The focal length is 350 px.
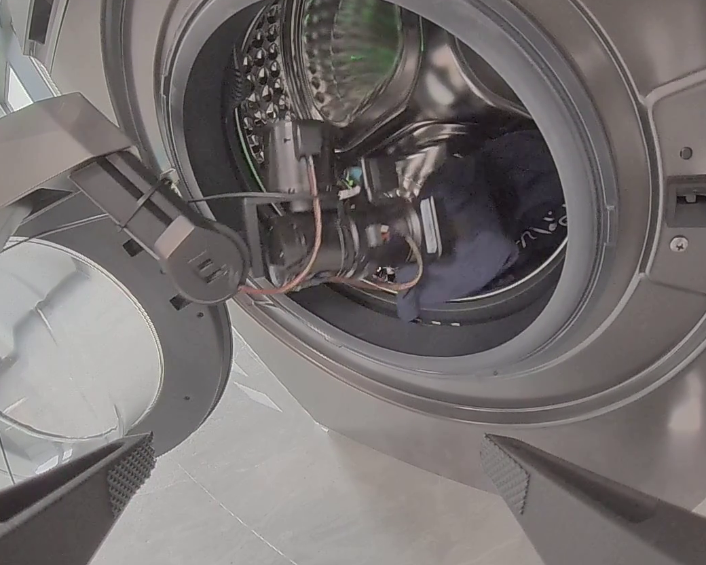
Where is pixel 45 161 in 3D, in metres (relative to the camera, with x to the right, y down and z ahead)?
(-0.183, -0.071, 0.155)

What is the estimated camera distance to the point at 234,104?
273mm

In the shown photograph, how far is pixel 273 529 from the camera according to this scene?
530 mm

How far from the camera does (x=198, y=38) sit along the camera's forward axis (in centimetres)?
16.4

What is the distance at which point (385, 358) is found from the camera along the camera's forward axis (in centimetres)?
33.4

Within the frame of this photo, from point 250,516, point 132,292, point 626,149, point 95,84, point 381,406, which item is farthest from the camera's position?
point 250,516

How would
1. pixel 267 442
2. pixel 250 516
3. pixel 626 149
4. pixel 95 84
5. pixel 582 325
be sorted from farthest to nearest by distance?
1. pixel 267 442
2. pixel 250 516
3. pixel 95 84
4. pixel 582 325
5. pixel 626 149

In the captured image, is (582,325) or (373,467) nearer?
(582,325)

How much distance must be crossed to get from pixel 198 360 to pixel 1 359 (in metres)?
0.258

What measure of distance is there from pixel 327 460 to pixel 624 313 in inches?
22.47

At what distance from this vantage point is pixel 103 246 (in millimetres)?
292

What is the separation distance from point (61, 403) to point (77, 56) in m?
0.415

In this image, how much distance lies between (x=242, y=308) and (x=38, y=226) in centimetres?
24.7

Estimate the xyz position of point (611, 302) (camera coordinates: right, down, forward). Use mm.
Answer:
(136, 12, 164)

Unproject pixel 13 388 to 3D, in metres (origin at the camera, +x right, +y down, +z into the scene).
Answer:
(-0.427, 0.146, 0.319)

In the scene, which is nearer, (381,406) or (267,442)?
(381,406)

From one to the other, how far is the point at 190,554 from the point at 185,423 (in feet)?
1.170

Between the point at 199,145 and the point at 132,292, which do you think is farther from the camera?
the point at 132,292

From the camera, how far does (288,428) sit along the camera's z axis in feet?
2.290

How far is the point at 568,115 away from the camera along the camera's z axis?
4.56 inches

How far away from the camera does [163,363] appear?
1.215 ft

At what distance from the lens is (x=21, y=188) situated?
5.81 inches

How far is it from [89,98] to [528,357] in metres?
0.445
